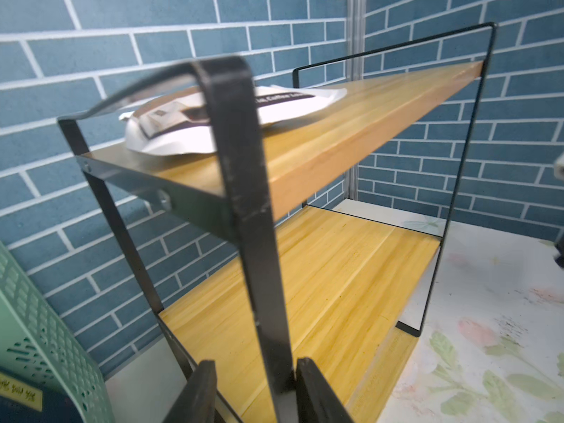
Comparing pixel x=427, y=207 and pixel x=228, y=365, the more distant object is pixel x=427, y=207.
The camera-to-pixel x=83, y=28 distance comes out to 28.0 cm.
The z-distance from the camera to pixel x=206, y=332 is 22.1 cm.
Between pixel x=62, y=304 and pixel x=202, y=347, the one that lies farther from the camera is pixel x=62, y=304.
